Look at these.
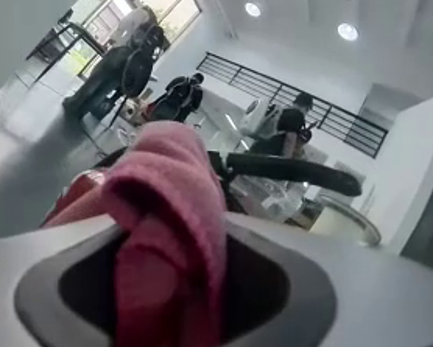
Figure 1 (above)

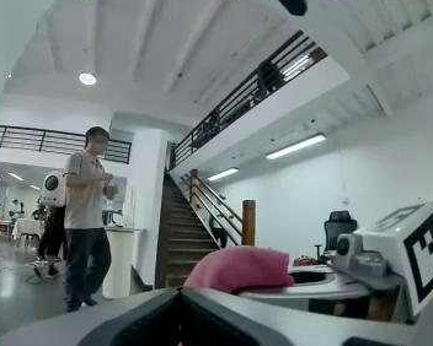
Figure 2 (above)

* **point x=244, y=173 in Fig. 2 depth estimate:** 16.4 feet.
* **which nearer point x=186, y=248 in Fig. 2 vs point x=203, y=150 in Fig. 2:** Point x=186, y=248 in Fig. 2.
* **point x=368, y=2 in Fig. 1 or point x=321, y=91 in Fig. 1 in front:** Point x=368, y=2 in Fig. 1.
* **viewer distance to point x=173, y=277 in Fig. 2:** 6.6 feet.
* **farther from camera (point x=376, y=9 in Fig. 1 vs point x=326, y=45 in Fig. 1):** Point x=326, y=45 in Fig. 1.
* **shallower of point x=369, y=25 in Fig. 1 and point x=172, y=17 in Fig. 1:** Point x=369, y=25 in Fig. 1.
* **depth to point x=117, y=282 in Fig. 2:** 4.6 feet.
